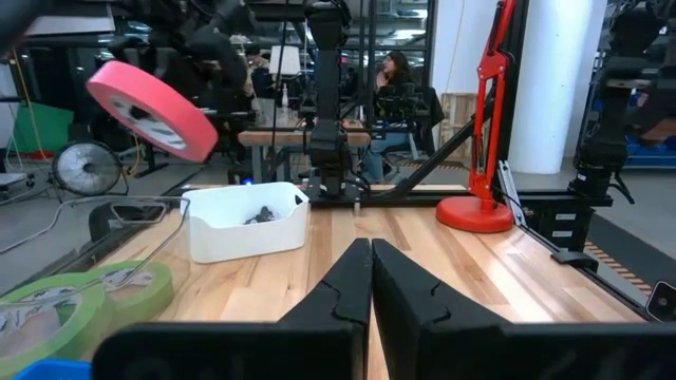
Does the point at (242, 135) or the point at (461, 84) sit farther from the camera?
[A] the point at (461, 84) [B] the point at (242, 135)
A
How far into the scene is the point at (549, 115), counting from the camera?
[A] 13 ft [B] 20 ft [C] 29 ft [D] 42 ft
A
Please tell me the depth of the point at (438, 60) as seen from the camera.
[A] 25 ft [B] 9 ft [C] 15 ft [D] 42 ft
C
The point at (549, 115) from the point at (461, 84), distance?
4 ft.
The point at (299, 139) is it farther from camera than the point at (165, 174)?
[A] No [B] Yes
A
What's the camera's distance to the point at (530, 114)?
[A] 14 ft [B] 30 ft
A
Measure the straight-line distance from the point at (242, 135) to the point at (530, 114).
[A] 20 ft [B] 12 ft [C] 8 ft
B
